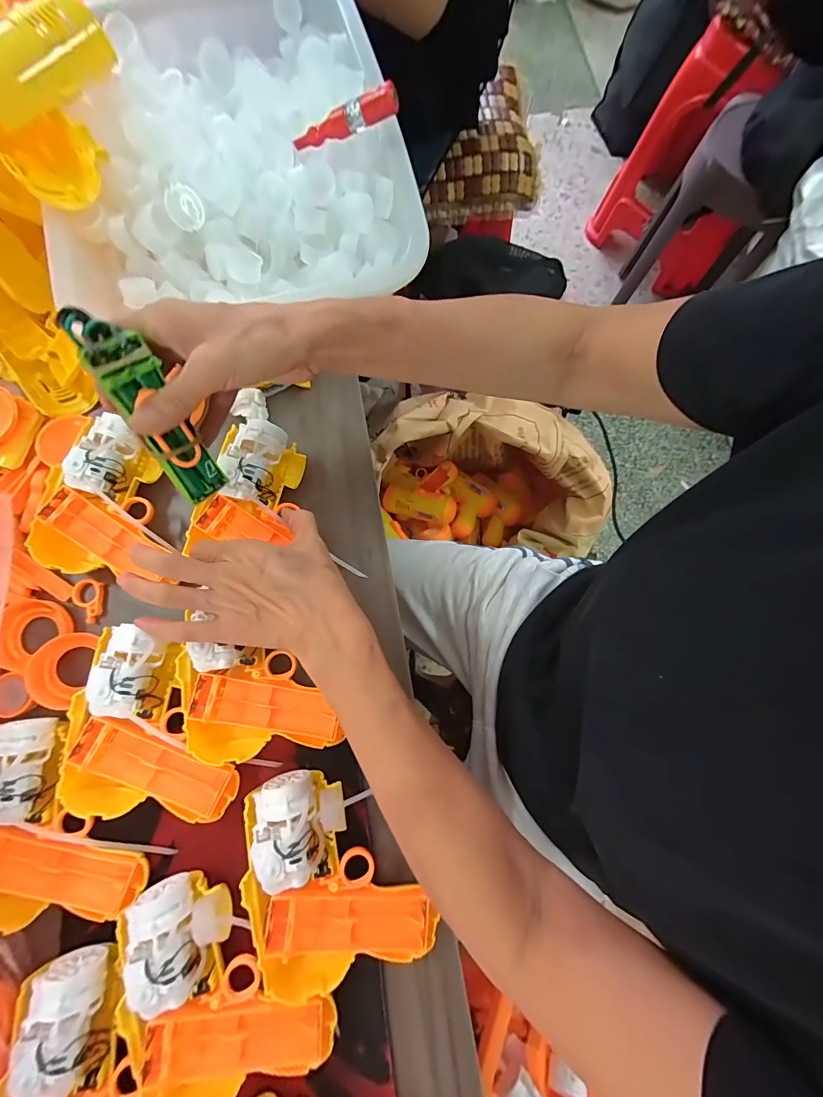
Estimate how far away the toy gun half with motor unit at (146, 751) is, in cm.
30.7
